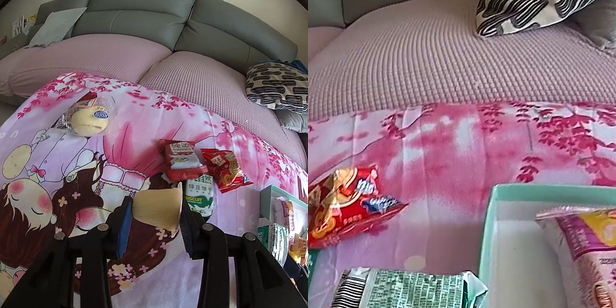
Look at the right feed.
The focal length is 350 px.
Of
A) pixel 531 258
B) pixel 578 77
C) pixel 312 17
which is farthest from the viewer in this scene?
pixel 312 17

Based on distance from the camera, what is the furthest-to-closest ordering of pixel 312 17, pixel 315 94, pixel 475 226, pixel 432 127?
1. pixel 312 17
2. pixel 315 94
3. pixel 432 127
4. pixel 475 226

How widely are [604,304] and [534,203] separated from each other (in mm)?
91

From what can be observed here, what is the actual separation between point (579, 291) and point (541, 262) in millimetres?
49

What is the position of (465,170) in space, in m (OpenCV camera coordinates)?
(0.002, 0.013, 0.277)

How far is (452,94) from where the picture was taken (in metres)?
0.402

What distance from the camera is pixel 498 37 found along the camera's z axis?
47.9 centimetres

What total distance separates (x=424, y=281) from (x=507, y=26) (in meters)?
0.429

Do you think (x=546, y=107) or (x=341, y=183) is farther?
(x=546, y=107)

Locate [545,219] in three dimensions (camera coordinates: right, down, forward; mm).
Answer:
(51, 36, 205)

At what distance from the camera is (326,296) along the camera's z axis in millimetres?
194

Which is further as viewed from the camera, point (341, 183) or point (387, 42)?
point (387, 42)

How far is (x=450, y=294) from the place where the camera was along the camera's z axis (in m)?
0.113

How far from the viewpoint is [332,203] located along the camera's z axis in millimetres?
203

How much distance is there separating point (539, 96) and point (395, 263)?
252mm

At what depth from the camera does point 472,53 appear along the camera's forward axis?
1.474 ft

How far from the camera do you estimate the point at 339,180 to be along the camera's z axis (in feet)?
0.710

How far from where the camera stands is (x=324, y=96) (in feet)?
1.444

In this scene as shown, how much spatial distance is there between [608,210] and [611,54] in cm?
31.7

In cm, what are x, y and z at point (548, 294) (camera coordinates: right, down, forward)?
(5.3, 7.6, 18.6)

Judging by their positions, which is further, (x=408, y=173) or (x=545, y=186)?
(x=408, y=173)

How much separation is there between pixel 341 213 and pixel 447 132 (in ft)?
0.461

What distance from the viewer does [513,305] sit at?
0.182m
